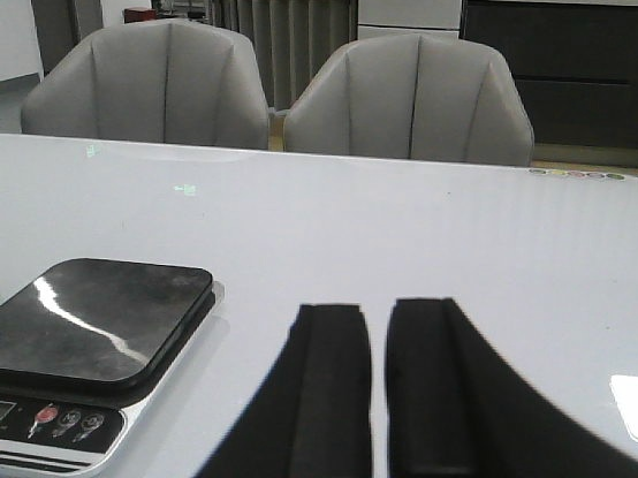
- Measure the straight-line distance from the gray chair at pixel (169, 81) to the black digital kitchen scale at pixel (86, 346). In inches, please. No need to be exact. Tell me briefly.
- 36 inches
